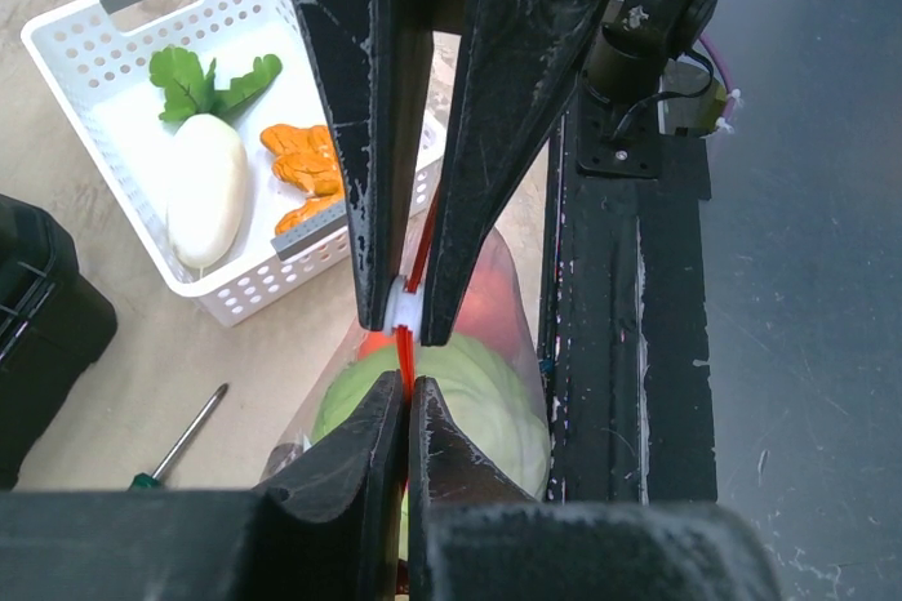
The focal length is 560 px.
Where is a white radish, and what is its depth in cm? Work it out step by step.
Location: (208, 159)
Edges: (168, 190), (250, 190)
Span in pixels = 250 − 168 = 82 px
Physical span ≈ 5.8 cm
Distance = focal length × physical span / span in pixels = 560 × 5.8 / 82 = 39.6 cm
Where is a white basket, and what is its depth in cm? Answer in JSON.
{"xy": [239, 26], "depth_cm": 52.3}
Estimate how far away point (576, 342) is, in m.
0.411
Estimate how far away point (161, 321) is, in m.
0.416
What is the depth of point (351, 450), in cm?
9.1
